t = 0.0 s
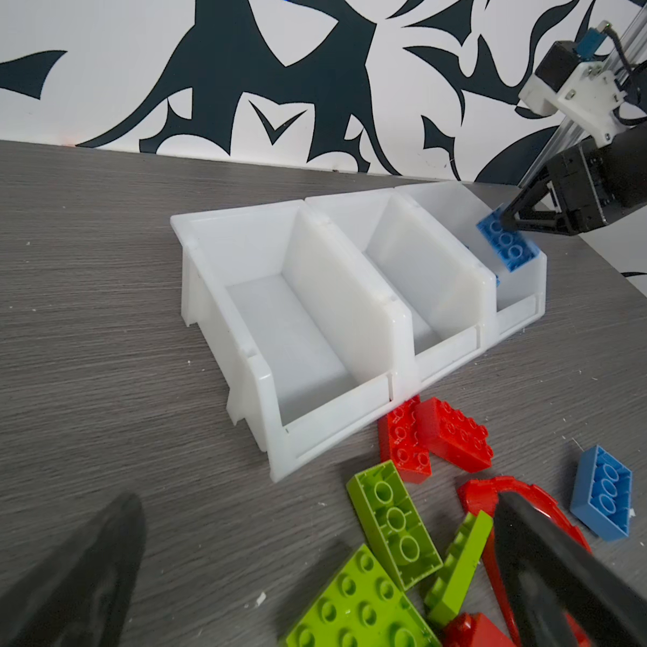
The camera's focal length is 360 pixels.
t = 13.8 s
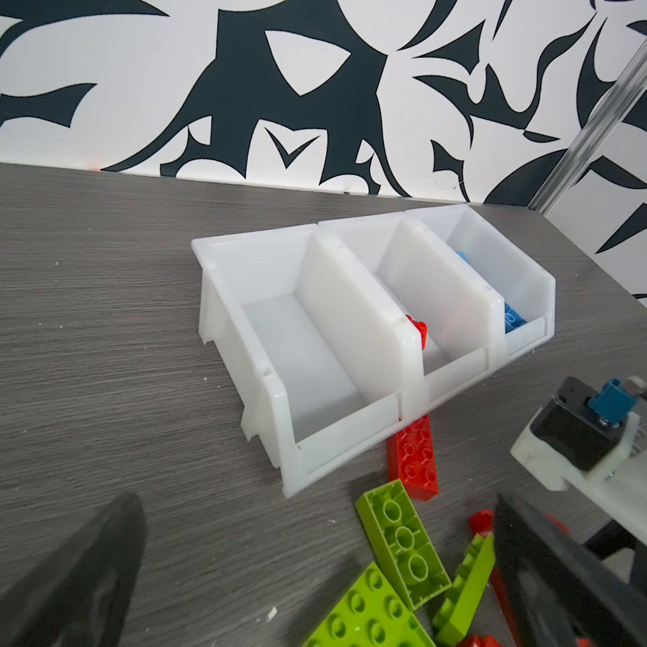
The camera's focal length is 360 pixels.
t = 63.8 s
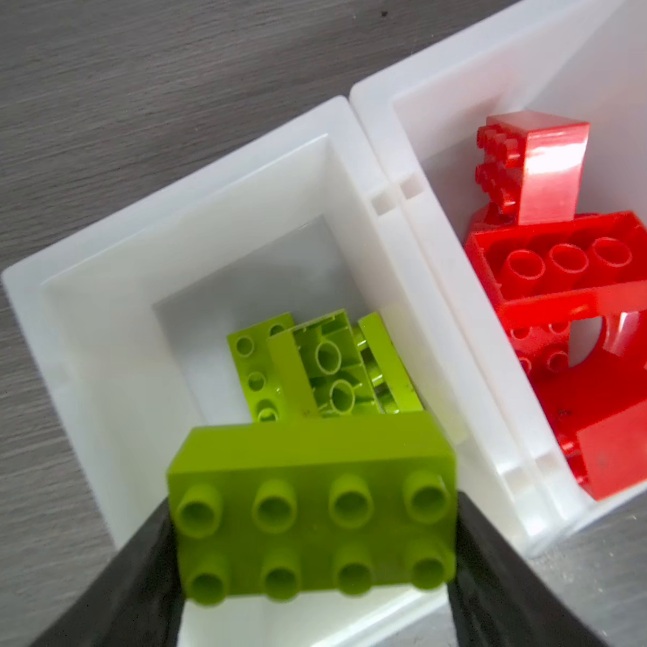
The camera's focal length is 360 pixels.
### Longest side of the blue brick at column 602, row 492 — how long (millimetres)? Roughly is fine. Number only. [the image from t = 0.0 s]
66

